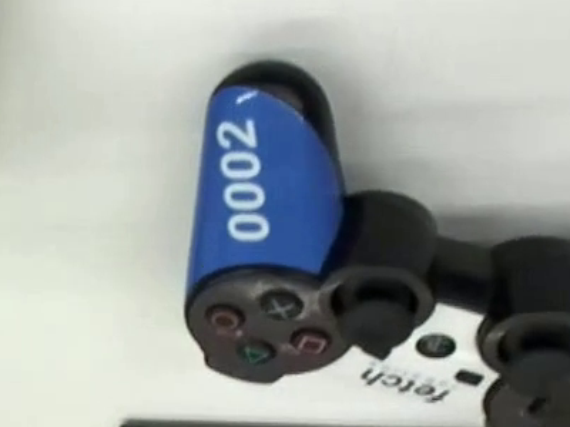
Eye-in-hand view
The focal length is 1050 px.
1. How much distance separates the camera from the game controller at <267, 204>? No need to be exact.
About 28 cm.
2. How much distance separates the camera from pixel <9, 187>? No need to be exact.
About 32 cm.
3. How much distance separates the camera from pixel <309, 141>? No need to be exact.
About 28 cm.
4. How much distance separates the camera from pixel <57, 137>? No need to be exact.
About 31 cm.
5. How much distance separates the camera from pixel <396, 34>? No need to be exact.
About 29 cm.
